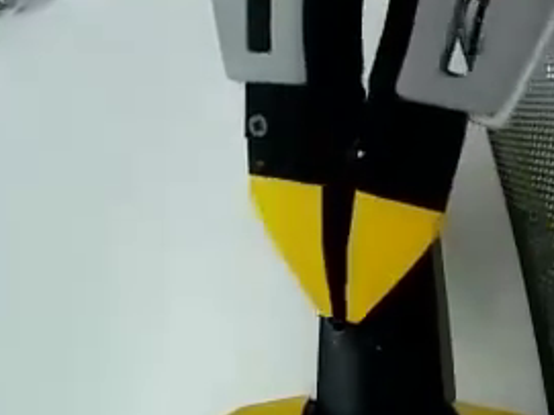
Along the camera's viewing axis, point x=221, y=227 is 18 centimetres out.
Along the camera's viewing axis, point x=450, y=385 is 11 centimetres out.
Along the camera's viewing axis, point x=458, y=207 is 16 centimetres out.
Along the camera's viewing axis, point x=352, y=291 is 11 centimetres out.
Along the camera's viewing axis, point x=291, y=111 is 10 centimetres out.
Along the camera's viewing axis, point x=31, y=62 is 34 centimetres out.
